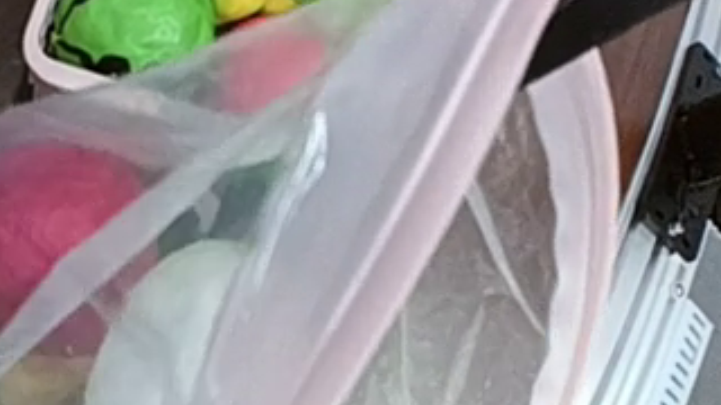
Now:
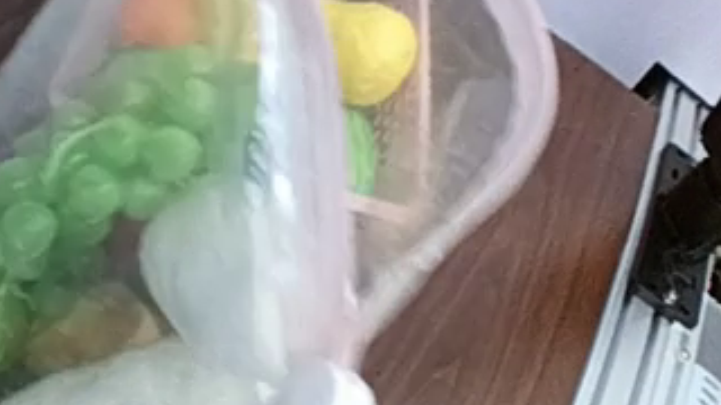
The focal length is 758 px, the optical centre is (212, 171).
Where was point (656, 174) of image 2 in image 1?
[679, 77]
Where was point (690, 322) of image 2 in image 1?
[689, 255]
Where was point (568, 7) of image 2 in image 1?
out of view
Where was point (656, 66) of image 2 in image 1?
out of view
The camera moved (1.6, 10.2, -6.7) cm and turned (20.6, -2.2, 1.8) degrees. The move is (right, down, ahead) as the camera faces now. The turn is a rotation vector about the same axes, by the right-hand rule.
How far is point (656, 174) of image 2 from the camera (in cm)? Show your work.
In image 1: (679, 77)
Lens distortion: too large to triangulate
Depth ≈ 59.8 cm
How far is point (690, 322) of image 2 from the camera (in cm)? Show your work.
In image 1: (689, 255)
Lens distortion: too large to triangulate
Depth ≈ 49.6 cm
